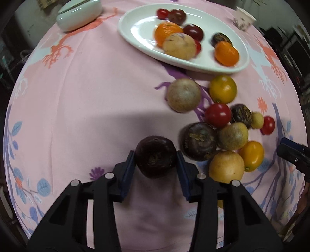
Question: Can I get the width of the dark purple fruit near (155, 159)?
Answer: approx. 3.9 centimetres

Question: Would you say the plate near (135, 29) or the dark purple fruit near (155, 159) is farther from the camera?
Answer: the plate

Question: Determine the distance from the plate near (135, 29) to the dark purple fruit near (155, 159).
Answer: approx. 22.2 centimetres

